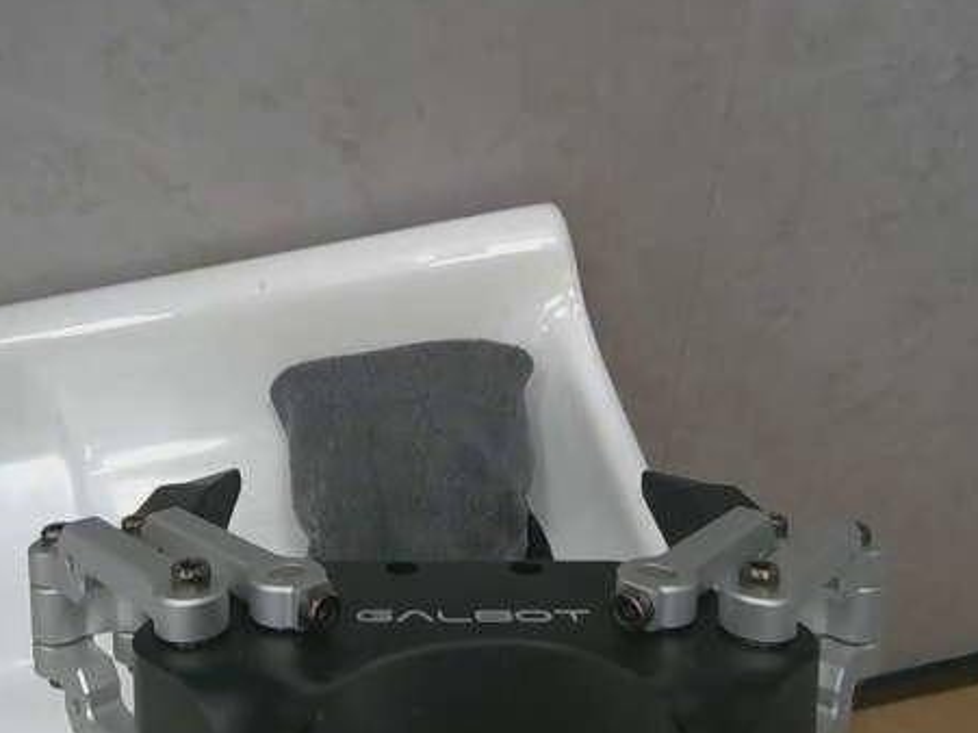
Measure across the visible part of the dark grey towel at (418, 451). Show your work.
Actual span ≈ 8.4 cm
Edges: (291, 451), (528, 451)
Span in pixels = 528 − 291 = 237 px
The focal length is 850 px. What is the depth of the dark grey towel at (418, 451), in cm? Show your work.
Depth = focal length × actual span ÷ span in pixels = 850 × 8.4 ÷ 237 = 30.1 cm
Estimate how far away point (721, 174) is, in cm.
36.1
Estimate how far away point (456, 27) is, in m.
0.290
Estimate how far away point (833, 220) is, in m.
0.394
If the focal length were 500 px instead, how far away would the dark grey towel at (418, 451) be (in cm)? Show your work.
Depth = focal length × actual span ÷ span in pixels = 500 × 8.4 ÷ 237 = 17.7 cm
